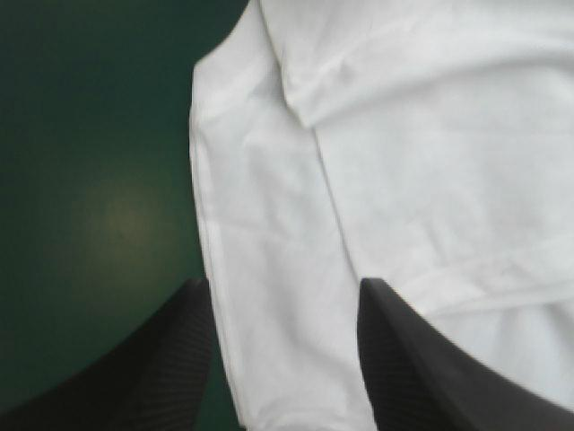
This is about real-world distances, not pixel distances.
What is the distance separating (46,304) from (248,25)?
19.0 cm

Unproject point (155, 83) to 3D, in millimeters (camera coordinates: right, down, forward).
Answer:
(-68, -58, 236)

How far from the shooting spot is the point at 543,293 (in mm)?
240

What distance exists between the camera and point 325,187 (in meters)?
0.238

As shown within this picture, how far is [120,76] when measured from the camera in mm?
236

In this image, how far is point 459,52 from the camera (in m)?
0.228

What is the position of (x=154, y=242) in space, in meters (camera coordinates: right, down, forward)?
(-0.071, 0.027, 0.245)

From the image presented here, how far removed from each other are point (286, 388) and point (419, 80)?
183 millimetres

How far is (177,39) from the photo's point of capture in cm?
23.4

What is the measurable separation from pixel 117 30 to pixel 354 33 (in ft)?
0.404

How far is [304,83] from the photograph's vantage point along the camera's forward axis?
0.232m

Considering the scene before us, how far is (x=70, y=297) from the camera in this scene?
9.86 inches

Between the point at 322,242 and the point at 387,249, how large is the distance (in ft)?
0.116

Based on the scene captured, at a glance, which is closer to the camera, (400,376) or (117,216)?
(400,376)

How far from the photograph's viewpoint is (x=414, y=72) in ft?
0.755

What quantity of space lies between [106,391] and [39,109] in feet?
0.702

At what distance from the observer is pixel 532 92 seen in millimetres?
229

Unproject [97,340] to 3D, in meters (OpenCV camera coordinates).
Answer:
(-0.105, 0.083, 0.253)

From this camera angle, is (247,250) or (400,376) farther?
(247,250)

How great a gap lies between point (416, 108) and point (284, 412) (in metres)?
0.184
